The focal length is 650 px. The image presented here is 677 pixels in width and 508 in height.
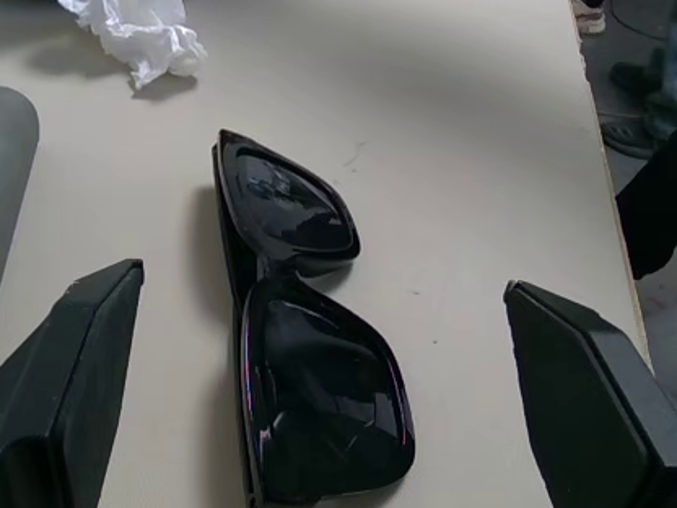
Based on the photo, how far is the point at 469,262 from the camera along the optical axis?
0.842 feet

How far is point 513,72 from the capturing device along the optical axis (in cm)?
37.0

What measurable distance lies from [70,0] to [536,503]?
29.7 centimetres

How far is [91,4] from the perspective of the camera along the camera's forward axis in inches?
12.15

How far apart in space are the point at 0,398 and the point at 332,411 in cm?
11.6

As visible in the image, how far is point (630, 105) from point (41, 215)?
1.79 metres

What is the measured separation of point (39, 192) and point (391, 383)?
0.515ft

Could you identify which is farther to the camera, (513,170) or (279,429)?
(513,170)

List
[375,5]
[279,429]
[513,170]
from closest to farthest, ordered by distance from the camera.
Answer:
[279,429]
[513,170]
[375,5]

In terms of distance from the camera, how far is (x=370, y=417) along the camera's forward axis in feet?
0.62

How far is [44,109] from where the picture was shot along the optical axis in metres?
0.29

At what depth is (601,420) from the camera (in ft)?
0.31

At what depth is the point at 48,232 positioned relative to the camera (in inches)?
9.17

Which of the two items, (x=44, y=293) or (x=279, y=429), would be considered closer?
(x=279, y=429)

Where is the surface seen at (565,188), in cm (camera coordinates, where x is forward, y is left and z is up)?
(30.0, -10.0, 2.9)

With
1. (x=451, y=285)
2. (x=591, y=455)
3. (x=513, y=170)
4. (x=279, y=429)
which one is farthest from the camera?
(x=513, y=170)

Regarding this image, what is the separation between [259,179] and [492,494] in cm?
13.4

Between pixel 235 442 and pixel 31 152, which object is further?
pixel 31 152

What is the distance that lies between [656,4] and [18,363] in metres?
2.56

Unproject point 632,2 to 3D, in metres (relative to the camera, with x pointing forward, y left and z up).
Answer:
(2.242, -0.963, 0.832)

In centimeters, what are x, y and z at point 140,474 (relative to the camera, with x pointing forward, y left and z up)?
(17.5, 5.6, -6.2)

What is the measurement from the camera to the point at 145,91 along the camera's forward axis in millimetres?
309

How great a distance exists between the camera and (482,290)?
24.7 centimetres
